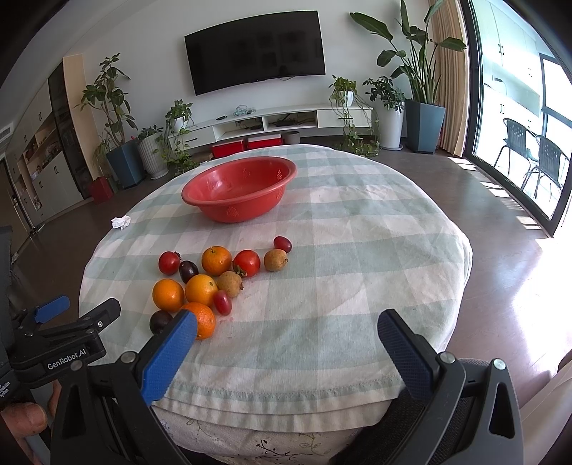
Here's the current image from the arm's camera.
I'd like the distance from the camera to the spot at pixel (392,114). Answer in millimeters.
1572 mm
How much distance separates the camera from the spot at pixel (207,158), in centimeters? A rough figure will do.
206 cm
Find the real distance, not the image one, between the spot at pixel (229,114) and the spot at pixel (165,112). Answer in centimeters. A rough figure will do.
76 cm
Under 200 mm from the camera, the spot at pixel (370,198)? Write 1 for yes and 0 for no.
0
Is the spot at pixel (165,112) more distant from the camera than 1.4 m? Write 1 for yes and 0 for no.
1
